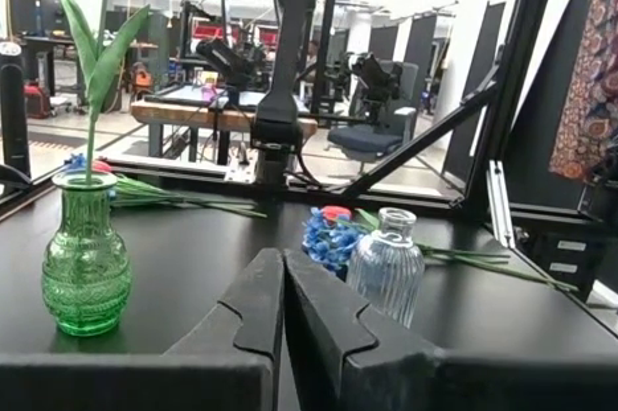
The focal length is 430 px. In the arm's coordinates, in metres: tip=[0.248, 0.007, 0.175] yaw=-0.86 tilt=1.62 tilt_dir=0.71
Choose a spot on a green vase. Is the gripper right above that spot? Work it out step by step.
Green vase: pixel (86, 261)
Spot straight below the gripper: below the picture
Gap right in the picture ≈ -0.131 m
Gap up in the picture ≈ 0.216 m
Picture right, in the arm's axes = (cos(yaw), sin(yaw)) = (cos(-0.86), sin(-0.86)) = (0.652, -0.758)
Picture up, in the arm's axes = (-sin(yaw), cos(yaw)) = (0.758, 0.652)
Move = gap right × picture right + gap up × picture up = -0.131 × (0.652, -0.758) + 0.216 × (0.758, 0.652) = (0.078, 0.240) m
New position = tip + move = (0.248, 0.007) + (0.078, 0.240) = (0.326, 0.247) m
Distance to move = √(0.078² + 0.240²) = 0.252 m
Lined up (within 0.02 m)? 0.252 ≥ 0.02, so no
